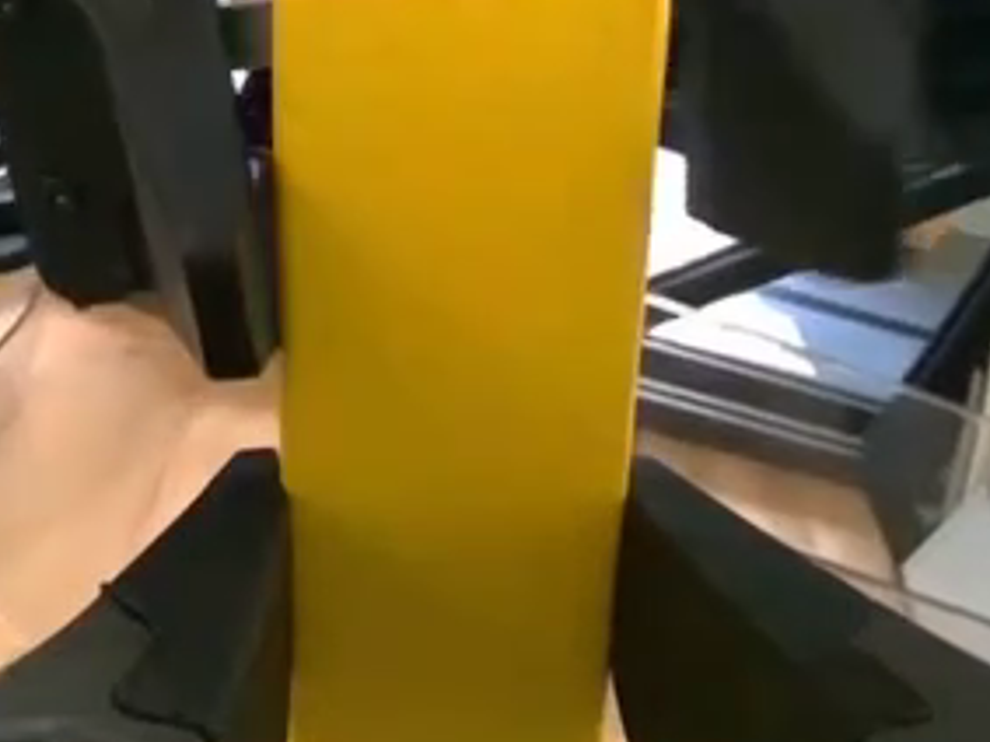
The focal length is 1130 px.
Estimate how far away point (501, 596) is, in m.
0.096
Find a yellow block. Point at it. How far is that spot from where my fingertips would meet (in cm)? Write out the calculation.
Where the fingertips would meet: at (458, 513), depth ~ 11.0 cm
Yellow block: at (470, 78), depth ~ 8.7 cm
Forward = object depth - fingertip depth = 8.7 - 11.0 = -2.3 cm
Right of the fingertips ~ -0.1 cm
Down from the fingertips ~ -3.7 cm
Total distance = sqrt(forward**2 + right**2 + down**2) = sqrt((-2.3)**2 + (-0.1)**2 + (-3.7)**2) = 4.4 cm
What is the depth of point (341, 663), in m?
0.097
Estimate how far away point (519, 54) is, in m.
0.087
